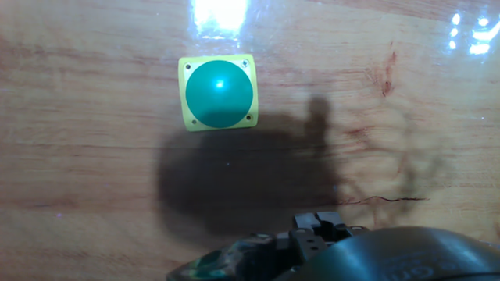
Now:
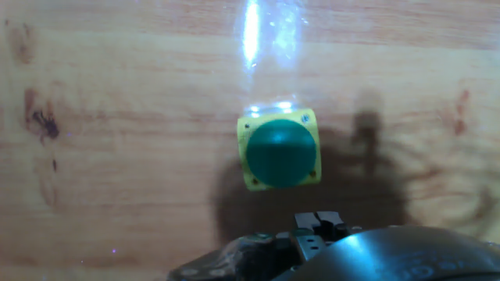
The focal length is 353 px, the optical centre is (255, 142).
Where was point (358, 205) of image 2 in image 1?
[292, 155]
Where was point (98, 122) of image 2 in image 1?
[36, 57]
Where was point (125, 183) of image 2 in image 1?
[63, 123]
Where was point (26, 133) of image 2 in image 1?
out of view
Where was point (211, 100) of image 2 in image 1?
[155, 43]
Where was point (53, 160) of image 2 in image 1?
out of view
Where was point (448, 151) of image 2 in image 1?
[374, 108]
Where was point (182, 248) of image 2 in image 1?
[122, 190]
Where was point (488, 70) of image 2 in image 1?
[414, 35]
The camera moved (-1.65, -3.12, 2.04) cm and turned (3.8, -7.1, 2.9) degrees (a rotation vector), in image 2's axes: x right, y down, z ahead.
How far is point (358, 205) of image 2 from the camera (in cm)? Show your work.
In image 1: (292, 155)
Lens distortion: small
Without the rotation = (292, 155) rotated by (-3.8, 7.1, -2.9) degrees = (339, 176)
Disparity in y = 176 − 205 = -29 px
Pixels from centre = 176 − 142 = 34 px
Depth = (focal length × move down − pixels from centre × move ahead) ÷ disparity = (353 × (-3.12) − 34 × 2.04) ÷ (-29) = (-1101.36 − 69.36) ÷ (-29) = -1170.72 ÷ (-29) = 40.4 cm
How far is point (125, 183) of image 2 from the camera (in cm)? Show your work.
In image 1: (63, 123)
Lens distortion: small
Without the rotation = (63, 123) rotated by (-3.8, 7.1, -2.9) degrees = (116, 155)
Disparity in y = 155 − 183 = -28 px
Pixels from centre = 155 − 142 = 13 px
Depth = (focal length × move down − pixels from centre × move ahead) ÷ disparity = (353 × (-3.12) − 13 × 2.04) ÷ (-28) = (-1101.36 − 26.52) ÷ (-28) = -1127.88 ÷ (-28) = 40.3 cm
